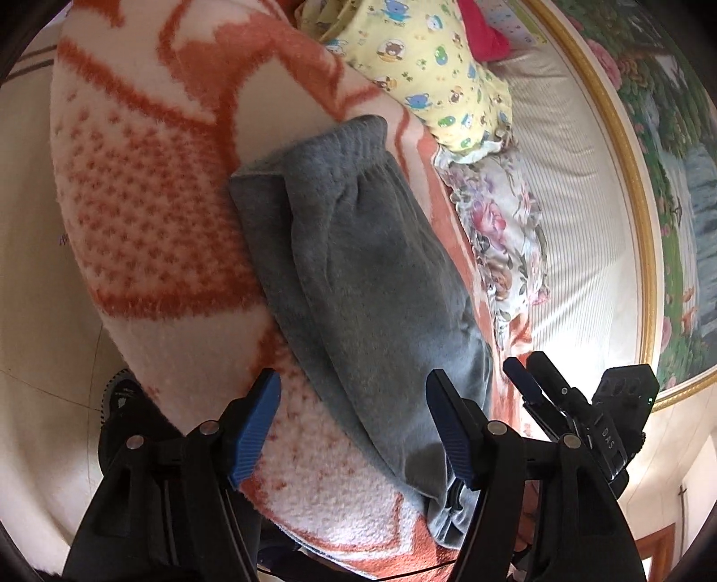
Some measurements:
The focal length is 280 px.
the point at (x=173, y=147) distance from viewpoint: 12.9 centimetres
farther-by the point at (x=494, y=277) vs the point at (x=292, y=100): 31.8 centimetres
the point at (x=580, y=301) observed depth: 59.9 centimetres
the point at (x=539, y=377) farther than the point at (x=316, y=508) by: 7.1 centimetres
